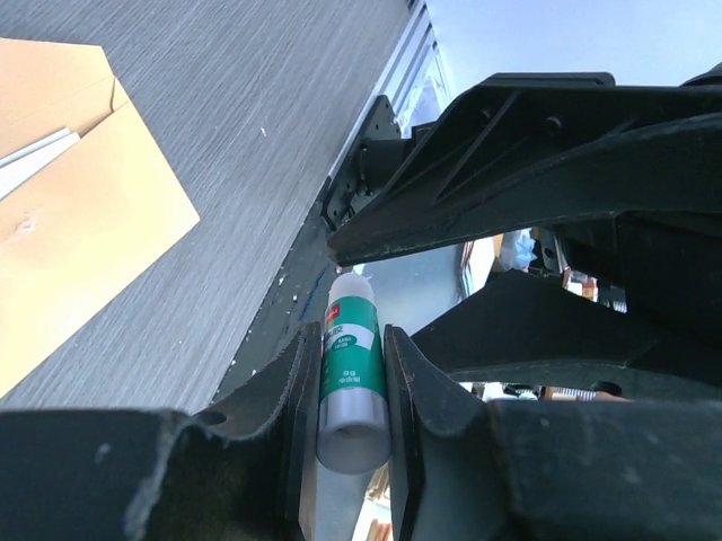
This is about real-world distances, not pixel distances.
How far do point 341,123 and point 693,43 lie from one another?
1.564 feet

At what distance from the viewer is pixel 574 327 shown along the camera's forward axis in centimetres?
15.9

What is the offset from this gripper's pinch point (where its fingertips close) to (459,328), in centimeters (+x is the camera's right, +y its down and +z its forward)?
(4.3, 0.4, 3.2)

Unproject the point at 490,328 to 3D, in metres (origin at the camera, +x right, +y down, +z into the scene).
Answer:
(0.050, 0.022, 0.174)

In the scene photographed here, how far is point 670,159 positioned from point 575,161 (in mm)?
19

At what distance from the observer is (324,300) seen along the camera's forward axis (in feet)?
1.610

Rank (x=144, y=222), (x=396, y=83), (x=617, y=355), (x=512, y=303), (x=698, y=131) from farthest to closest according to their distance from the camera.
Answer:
(x=396, y=83)
(x=144, y=222)
(x=512, y=303)
(x=617, y=355)
(x=698, y=131)

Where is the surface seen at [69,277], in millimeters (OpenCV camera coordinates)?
(-173, 3, 260)

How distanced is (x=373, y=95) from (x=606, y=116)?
47.6 cm

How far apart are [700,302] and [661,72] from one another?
64.6 cm

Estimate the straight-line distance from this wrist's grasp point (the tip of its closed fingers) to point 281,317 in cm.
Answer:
29.4

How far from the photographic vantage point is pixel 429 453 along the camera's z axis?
0.054m

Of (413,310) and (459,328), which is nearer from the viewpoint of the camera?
(459,328)

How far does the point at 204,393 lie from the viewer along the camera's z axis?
1.175ft

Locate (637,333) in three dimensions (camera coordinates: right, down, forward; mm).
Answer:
(93, 20, 148)

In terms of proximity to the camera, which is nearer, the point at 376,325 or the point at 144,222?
the point at 376,325

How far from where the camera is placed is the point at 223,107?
1.149 ft

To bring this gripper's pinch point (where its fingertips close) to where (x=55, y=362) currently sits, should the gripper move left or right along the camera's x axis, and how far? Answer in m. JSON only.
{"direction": "left", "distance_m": 0.177}

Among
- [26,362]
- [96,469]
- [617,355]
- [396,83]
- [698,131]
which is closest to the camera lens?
[96,469]

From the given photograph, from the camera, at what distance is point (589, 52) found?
630 millimetres

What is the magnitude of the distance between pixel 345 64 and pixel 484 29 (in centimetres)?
29.6

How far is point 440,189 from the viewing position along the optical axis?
0.138m

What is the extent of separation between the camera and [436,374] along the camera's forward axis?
0.094 metres

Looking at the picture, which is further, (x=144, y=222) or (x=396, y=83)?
(x=396, y=83)

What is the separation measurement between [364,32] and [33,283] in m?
0.445

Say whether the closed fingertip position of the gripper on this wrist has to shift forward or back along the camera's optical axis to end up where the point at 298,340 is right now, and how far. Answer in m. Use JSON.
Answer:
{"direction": "back", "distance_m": 0.032}

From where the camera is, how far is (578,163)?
0.350 ft
